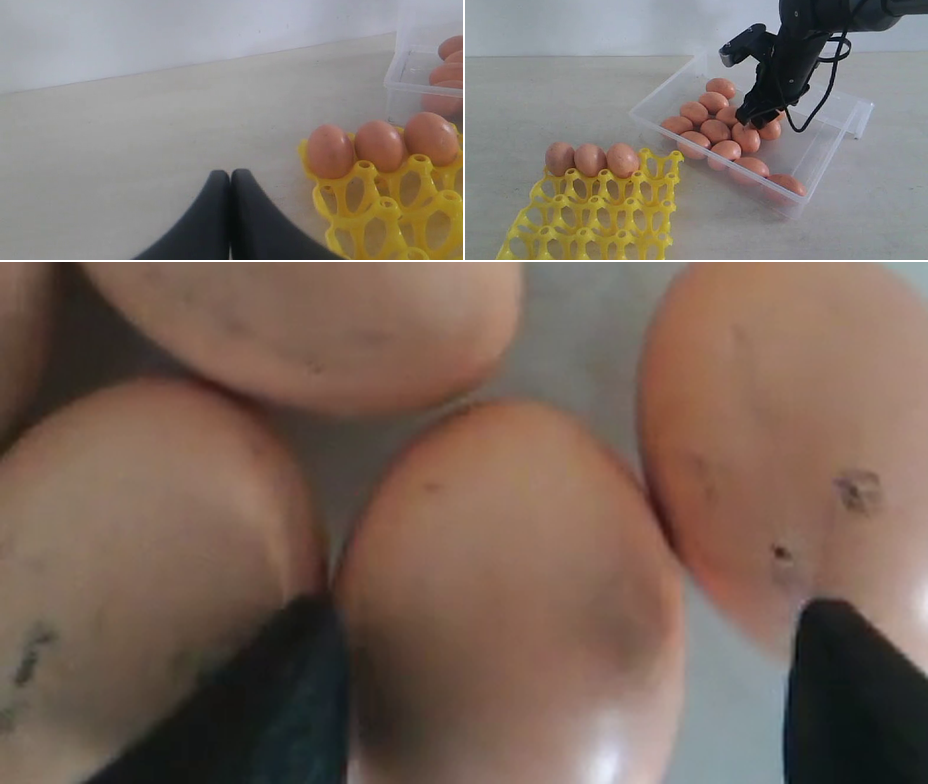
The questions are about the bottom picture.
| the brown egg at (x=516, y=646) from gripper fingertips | 0.8 centimetres. |
